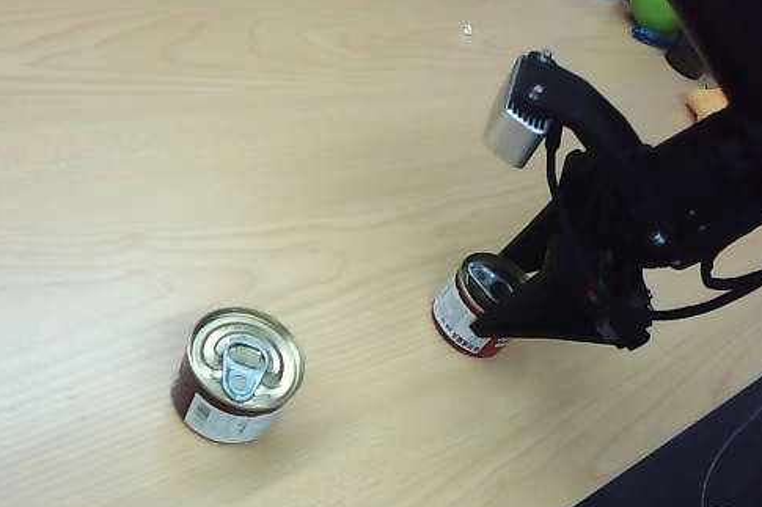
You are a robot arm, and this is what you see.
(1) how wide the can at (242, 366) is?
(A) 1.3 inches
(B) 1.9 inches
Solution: B
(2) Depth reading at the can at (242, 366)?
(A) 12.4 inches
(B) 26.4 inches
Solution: A
